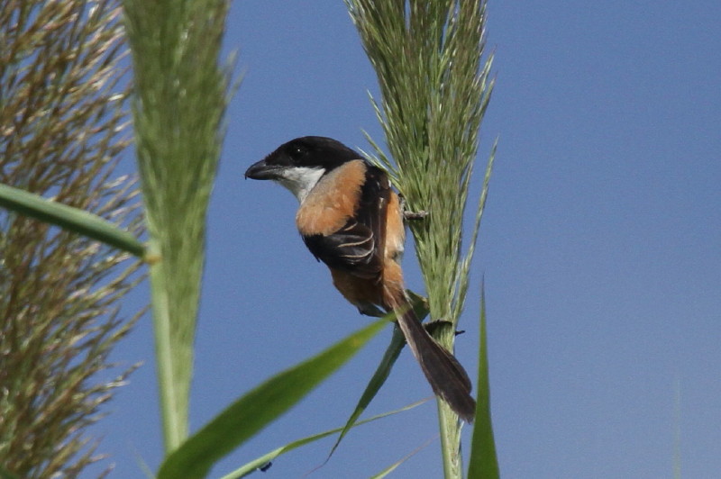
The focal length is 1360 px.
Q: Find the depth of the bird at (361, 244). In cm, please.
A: 87.8 centimeters
